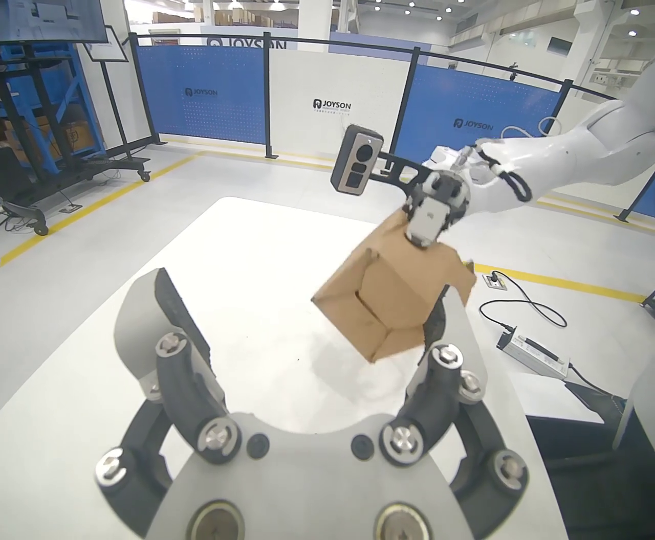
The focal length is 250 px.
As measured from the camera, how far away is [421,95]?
2.317 metres

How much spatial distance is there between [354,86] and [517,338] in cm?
257.3

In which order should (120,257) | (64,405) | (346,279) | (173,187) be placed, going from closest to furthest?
(346,279)
(64,405)
(120,257)
(173,187)

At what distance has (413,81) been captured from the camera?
2.256m

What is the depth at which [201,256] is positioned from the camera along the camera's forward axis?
1.504 ft

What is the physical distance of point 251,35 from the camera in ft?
7.435

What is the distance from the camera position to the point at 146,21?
2.901 m

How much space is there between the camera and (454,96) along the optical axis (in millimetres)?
2268

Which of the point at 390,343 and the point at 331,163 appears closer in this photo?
the point at 390,343

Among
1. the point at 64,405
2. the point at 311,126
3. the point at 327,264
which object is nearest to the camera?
the point at 64,405

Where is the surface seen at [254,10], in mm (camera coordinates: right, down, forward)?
(-868, -3923, 3365)

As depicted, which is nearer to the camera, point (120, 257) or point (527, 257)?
point (120, 257)

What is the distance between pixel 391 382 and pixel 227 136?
3371mm

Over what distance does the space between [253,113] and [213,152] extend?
0.697 meters

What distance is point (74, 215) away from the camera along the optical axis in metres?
1.652

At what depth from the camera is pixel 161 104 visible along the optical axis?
2.776 meters

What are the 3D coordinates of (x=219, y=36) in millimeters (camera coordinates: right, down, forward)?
(-949, -2433, 2334)

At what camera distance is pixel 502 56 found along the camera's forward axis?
11.255ft

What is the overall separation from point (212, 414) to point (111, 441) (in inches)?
10.27

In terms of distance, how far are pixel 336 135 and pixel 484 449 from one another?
3091mm

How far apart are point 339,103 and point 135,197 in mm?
2139

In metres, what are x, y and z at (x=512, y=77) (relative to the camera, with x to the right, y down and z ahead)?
(1.912, -1.890, 2.146)
